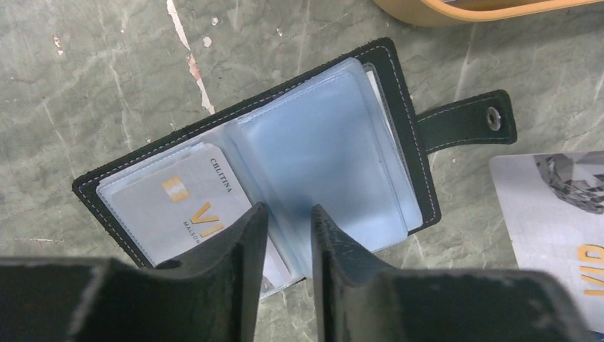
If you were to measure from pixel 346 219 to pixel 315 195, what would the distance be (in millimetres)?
22

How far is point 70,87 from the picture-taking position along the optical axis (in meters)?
0.129

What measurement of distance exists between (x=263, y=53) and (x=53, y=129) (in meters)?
0.099

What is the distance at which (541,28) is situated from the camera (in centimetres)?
14.2

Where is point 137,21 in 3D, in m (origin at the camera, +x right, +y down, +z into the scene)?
(-0.066, -0.061, 0.123)

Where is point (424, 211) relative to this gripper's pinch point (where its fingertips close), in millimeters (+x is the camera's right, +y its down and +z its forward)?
(73, 3, 18)

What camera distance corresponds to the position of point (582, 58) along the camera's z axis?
150 millimetres

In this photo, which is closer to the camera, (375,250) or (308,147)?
(308,147)

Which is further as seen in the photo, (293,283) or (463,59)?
(293,283)

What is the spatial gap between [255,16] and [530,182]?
0.382ft

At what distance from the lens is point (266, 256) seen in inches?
6.31

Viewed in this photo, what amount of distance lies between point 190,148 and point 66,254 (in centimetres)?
9.2

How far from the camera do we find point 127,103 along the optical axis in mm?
134

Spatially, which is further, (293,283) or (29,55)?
(293,283)

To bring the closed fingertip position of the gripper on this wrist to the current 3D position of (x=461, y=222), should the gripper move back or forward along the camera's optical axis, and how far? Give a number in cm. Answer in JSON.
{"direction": "forward", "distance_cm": 2.9}

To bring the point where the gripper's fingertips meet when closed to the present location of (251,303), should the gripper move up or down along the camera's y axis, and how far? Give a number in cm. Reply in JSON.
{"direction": "down", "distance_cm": 2.7}

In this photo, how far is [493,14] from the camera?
0.095 meters

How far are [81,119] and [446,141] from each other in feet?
0.561

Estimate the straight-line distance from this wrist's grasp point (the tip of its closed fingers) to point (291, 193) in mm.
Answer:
8

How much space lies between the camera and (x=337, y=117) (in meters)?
0.136

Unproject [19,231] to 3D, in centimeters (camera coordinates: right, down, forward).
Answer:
(-13.9, 2.9, 15.0)

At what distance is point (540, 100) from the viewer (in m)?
0.155

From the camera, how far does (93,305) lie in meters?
0.031

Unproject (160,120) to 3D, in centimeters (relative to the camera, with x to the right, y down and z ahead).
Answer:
(-6.4, -2.4, 13.9)

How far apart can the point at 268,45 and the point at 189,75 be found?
1.43 inches
